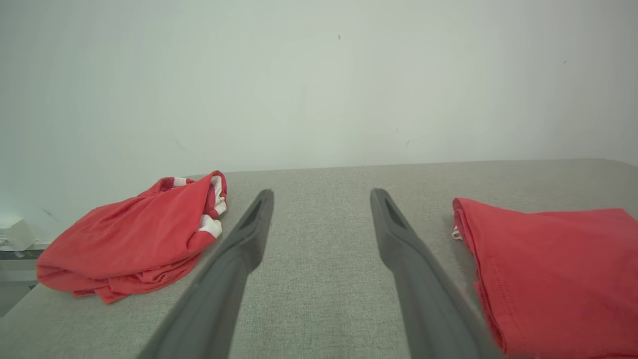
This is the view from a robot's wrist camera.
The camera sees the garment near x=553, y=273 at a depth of twenty centimetres.
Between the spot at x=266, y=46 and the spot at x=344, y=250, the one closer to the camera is the spot at x=344, y=250.
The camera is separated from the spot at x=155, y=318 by twenty-one centimetres.
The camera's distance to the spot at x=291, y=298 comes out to twenty-two centimetres.
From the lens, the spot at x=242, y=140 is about sixty centimetres away.
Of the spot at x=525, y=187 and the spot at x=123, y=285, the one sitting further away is the spot at x=525, y=187.
